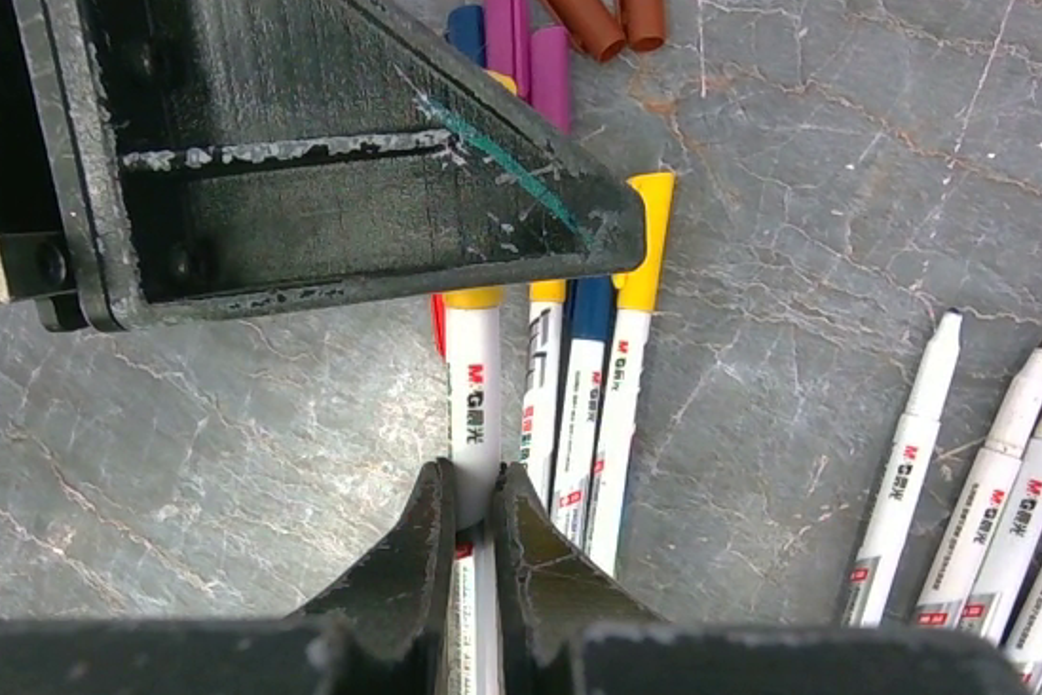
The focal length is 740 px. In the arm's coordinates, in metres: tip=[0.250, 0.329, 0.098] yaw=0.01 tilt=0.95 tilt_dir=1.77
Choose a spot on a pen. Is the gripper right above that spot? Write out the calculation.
Pen: at (874, 572)
Going straight down, the gripper lands at: (478, 486)
Offset right in the picture: about 0.091 m
Offset up in the picture: about -0.028 m
Picture right, in the arm's axes = (cos(yaw), sin(yaw)) = (cos(0.01), sin(0.01)) = (1.000, 0.010)
Picture up, in the arm's axes = (-sin(yaw), cos(yaw)) = (-0.010, 1.000)
Move = offset right * picture right + offset up * picture up = 0.091 * (1.000, 0.010) + (-0.028) * (-0.010, 1.000) = (0.091, -0.027) m
New position = tip + move = (0.250, 0.329) + (0.091, -0.027) = (0.341, 0.302) m
Distance to move = sqrt(0.091^2 + (-0.027)^2) = 0.095 m
Lined up (within 0.02 m)? 0.095 >= 0.02, so no
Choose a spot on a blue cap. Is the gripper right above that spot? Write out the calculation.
Blue cap: at (464, 21)
Going straight down, the gripper lands at: (478, 486)
Offset right in the picture: about -0.023 m
Offset up in the picture: about 0.137 m
Picture right, in the arm's axes = (cos(yaw), sin(yaw)) = (cos(0.01), sin(0.01)) = (1.000, 0.010)
Picture up, in the arm's axes = (-sin(yaw), cos(yaw)) = (-0.010, 1.000)
Move = offset right * picture right + offset up * picture up = -0.023 * (1.000, 0.010) + 0.137 * (-0.010, 1.000) = (-0.024, 0.137) m
New position = tip + move = (0.250, 0.329) + (-0.024, 0.137) = (0.226, 0.466) m
Distance to move = sqrt((-0.024)^2 + 0.137^2) = 0.139 m
Lined up (within 0.02 m)? 0.139 >= 0.02, so no
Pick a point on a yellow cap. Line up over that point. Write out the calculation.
Yellow cap: at (636, 295)
Going straight down, the gripper lands at: (478, 486)
Offset right in the picture: about 0.028 m
Offset up in the picture: about 0.050 m
Picture right, in the arm's axes = (cos(yaw), sin(yaw)) = (cos(0.01), sin(0.01)) = (1.000, 0.010)
Picture up, in the arm's axes = (-sin(yaw), cos(yaw)) = (-0.010, 1.000)
Move = offset right * picture right + offset up * picture up = 0.028 * (1.000, 0.010) + 0.050 * (-0.010, 1.000) = (0.028, 0.050) m
New position = tip + move = (0.250, 0.329) + (0.028, 0.050) = (0.278, 0.379) m
Distance to move = sqrt(0.028^2 + 0.050^2) = 0.057 m
Lined up already (within 0.02 m)? 0.057 >= 0.02, so no
